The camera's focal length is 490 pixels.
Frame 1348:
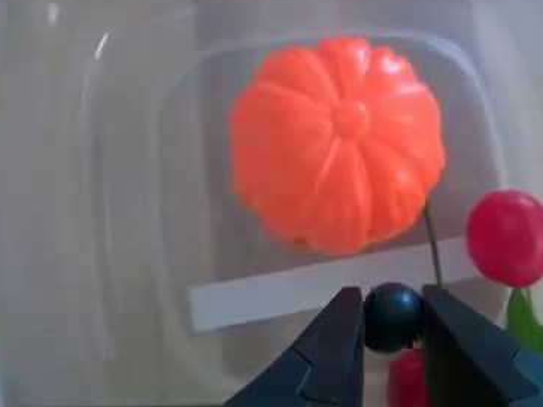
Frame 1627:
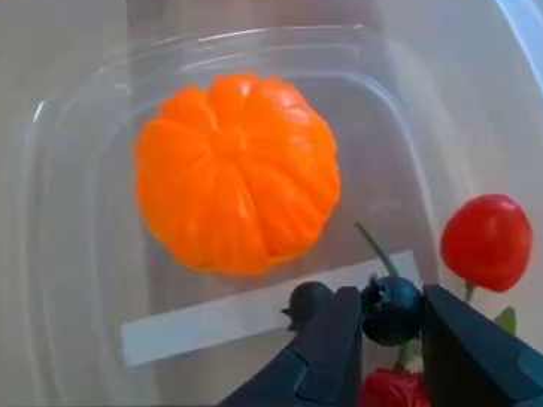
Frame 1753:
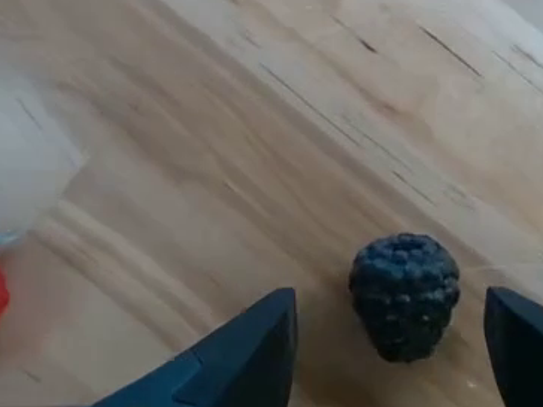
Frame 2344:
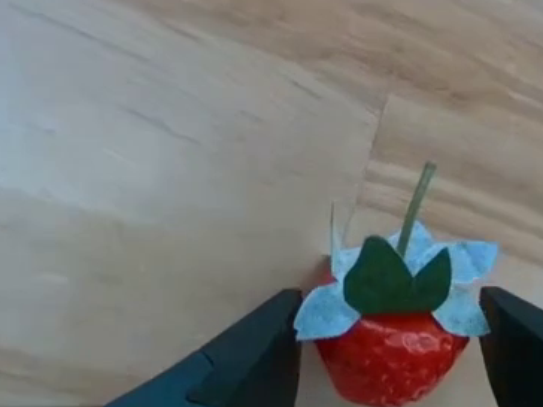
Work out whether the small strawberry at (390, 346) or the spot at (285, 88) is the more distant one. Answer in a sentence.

The spot at (285, 88) is the more distant one.

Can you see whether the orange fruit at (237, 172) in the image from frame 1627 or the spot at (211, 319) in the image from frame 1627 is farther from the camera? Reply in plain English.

The spot at (211, 319) in the image from frame 1627, by depth.

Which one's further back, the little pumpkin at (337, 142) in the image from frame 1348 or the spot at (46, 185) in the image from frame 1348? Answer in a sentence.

I think the spot at (46, 185) in the image from frame 1348.

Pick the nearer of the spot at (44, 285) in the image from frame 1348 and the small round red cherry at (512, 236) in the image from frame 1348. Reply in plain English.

The small round red cherry at (512, 236) in the image from frame 1348, it seems.

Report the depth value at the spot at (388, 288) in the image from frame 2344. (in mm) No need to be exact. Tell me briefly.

Depth: 90 millimetres.

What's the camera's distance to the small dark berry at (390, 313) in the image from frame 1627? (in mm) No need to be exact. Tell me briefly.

Around 98 millimetres.

